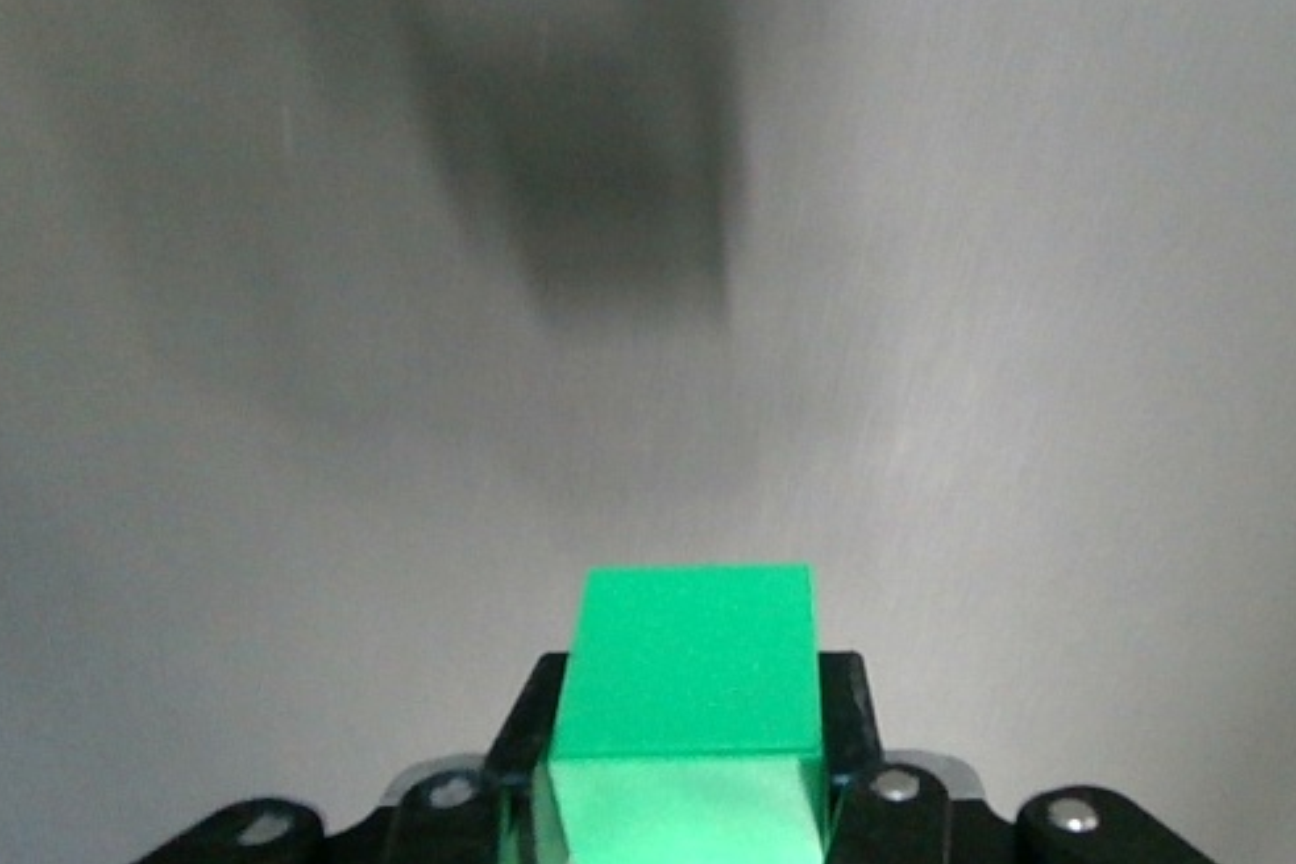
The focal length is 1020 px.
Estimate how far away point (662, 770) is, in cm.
12.7
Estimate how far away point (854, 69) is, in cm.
16.9
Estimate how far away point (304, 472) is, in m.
0.218
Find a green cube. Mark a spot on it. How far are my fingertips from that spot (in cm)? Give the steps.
Where the fingertips would meet: pixel (702, 755), depth ≈ 16.4 cm
Green cube: pixel (691, 728), depth ≈ 13.0 cm
Forward = object depth − fingertip depth = 13.0 − 16.4 = -3.4 cm
Right of the fingertips ≈ 0.1 cm
Down from the fingertips ≈ -1.7 cm
Total distance = √(forward² + right² + down²) = √((-3.4)² + 0.1² + (-1.7)²) = 3.8 cm
